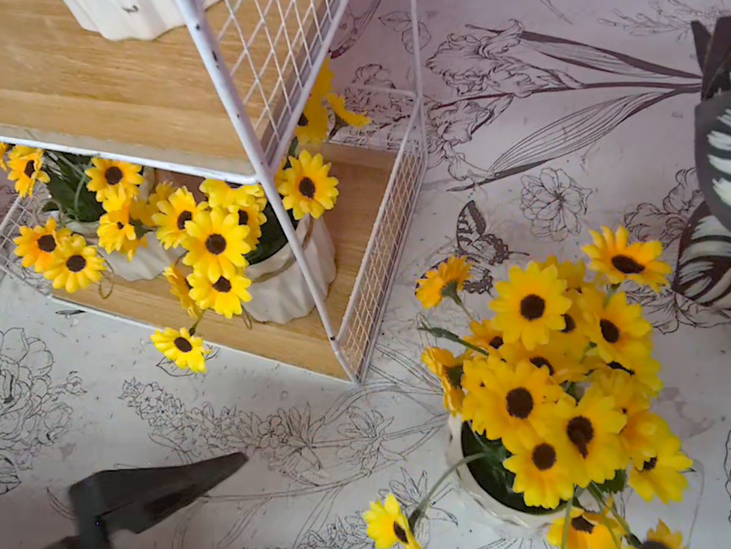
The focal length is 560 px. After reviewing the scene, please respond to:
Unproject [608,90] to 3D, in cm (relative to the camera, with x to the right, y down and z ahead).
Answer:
(21.3, -15.2, 50.2)

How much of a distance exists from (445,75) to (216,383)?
1.106ft

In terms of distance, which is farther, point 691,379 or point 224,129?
point 691,379

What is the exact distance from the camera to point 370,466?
1.324 ft

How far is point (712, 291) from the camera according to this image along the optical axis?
0.270 metres

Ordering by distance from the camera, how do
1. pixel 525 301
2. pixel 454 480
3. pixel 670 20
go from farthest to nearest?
pixel 670 20 > pixel 454 480 > pixel 525 301

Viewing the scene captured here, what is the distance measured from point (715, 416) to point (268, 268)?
12.17 inches

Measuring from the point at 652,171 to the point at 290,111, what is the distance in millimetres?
356

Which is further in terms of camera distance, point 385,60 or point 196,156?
point 385,60

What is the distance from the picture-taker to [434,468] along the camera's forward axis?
0.396 metres

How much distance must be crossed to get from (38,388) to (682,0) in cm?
66.2

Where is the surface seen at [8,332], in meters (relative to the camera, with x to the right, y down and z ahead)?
(-0.322, 0.048, 0.499)

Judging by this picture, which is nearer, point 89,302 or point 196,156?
point 196,156

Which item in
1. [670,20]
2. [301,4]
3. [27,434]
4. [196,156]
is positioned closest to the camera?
[196,156]

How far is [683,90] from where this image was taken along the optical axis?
0.489 meters

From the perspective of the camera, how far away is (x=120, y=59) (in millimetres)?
246

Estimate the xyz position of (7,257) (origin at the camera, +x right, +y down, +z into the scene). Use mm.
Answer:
(-345, -16, 532)

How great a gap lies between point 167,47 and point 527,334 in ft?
0.661

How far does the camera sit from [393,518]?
1.228 ft

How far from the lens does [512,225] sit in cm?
46.3

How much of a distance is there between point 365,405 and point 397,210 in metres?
0.150

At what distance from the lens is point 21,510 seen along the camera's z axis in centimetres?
43.0

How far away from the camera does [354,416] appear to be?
0.420m
